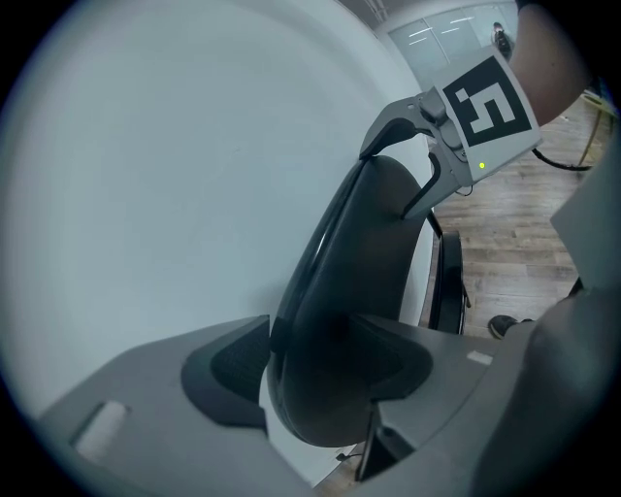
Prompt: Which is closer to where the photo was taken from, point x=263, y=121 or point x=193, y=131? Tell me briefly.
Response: I'd say point x=193, y=131.

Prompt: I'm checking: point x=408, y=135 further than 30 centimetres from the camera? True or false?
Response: False.

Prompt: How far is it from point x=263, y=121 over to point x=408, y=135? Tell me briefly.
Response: It's about 17.4 centimetres.

